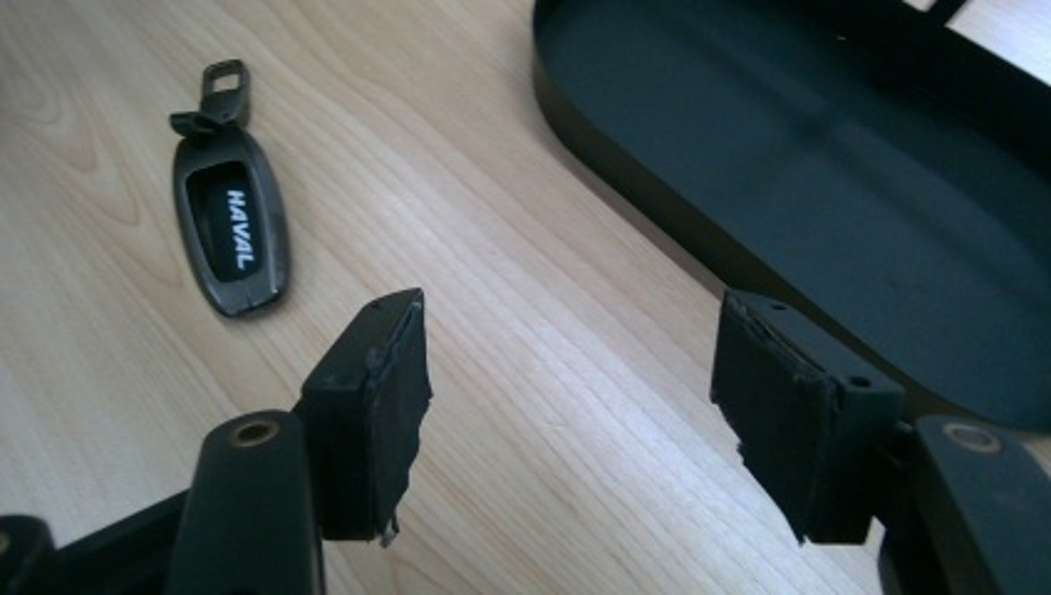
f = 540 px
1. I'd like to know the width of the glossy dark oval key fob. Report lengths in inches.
1.5 inches
